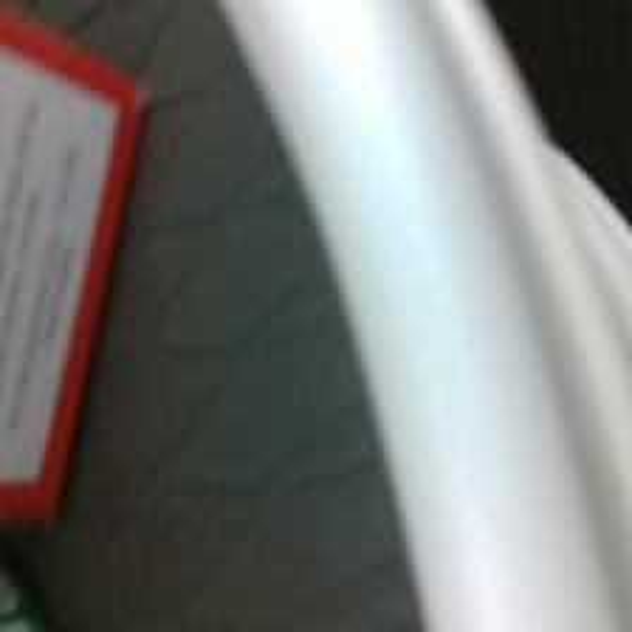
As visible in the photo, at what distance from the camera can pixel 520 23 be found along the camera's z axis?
24.3 cm

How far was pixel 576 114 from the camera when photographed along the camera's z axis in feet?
0.759

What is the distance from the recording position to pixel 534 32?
0.788ft
